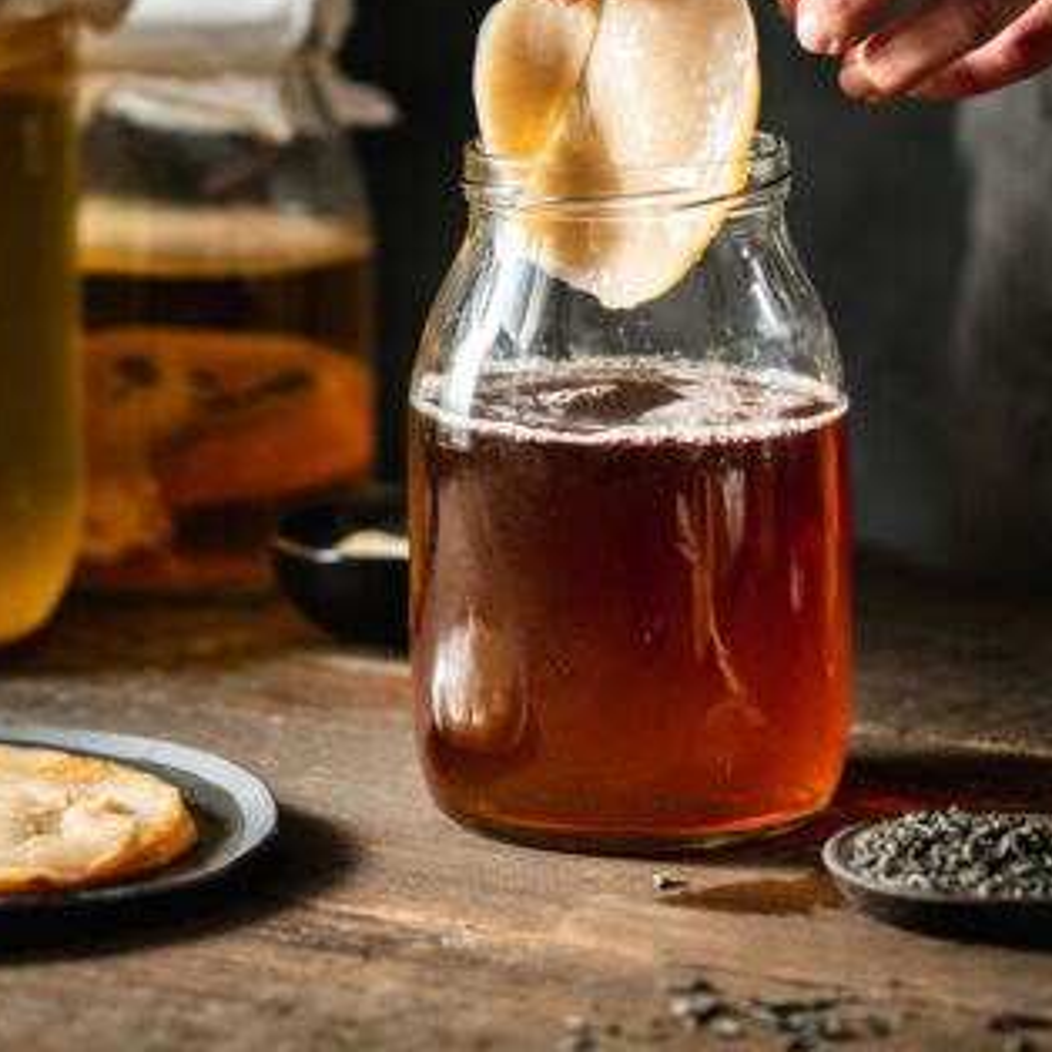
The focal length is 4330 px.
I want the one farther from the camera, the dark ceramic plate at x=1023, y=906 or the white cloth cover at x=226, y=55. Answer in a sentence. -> My answer is the white cloth cover.
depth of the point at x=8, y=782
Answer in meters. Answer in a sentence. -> The camera is 1.27 m from the point at x=8, y=782.
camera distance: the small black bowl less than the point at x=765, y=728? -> No
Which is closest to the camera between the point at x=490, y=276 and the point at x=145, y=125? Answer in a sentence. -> The point at x=490, y=276 is the nearer one.
